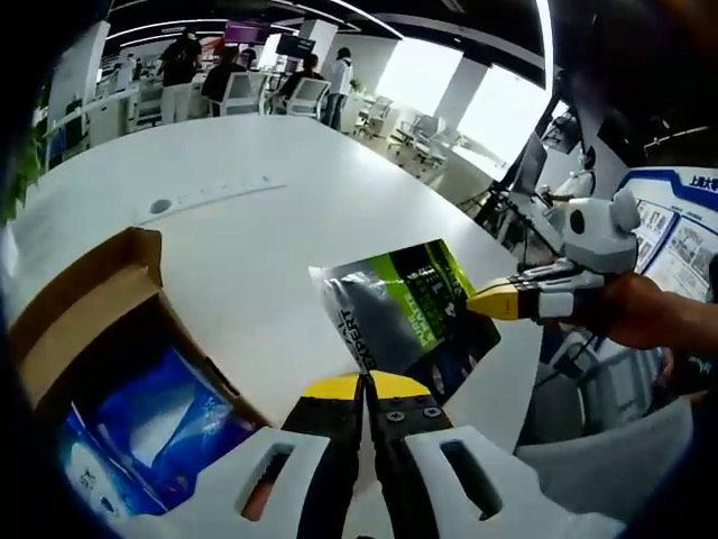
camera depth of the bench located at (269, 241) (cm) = 30.8
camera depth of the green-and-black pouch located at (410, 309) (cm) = 16.2
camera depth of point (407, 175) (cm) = 71.9
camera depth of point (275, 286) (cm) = 26.3
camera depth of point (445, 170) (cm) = 218.6
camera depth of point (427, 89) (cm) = 383.8
